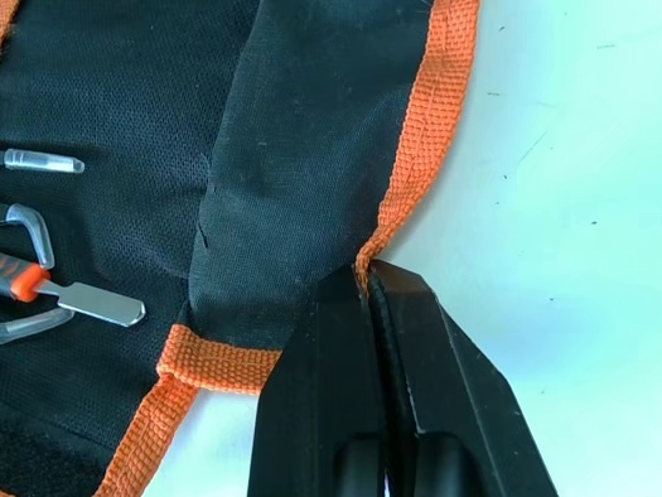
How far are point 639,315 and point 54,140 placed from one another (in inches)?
5.70

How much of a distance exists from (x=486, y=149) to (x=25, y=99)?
126 mm

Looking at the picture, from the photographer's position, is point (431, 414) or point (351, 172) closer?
point (431, 414)

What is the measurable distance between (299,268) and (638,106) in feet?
0.242

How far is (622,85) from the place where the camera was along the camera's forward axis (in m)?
0.098

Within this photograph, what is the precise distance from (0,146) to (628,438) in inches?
6.67

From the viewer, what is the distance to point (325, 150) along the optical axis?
103 millimetres

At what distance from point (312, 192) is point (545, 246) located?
0.047 m

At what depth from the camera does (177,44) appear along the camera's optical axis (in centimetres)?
12.4

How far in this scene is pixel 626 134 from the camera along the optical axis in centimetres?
9.7

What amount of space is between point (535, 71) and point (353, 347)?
73 mm

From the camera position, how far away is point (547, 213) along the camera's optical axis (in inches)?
3.90

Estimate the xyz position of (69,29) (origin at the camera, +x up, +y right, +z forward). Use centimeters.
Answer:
(6.3, -7.5, 13.7)

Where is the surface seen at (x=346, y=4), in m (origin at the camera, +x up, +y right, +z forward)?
(0.055, 0.003, 0.110)

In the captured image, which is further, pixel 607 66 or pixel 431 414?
pixel 607 66

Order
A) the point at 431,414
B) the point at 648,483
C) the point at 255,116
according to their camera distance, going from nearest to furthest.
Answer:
1. the point at 431,414
2. the point at 648,483
3. the point at 255,116

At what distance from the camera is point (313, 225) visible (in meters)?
0.100

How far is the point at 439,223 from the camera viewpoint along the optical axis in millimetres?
105

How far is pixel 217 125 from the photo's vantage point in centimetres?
11.4

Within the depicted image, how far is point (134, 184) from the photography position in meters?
0.121

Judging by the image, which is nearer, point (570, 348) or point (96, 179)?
point (570, 348)

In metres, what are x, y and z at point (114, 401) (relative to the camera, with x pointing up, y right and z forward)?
(-0.033, -0.047, 0.106)

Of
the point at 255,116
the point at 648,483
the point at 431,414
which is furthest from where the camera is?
the point at 255,116
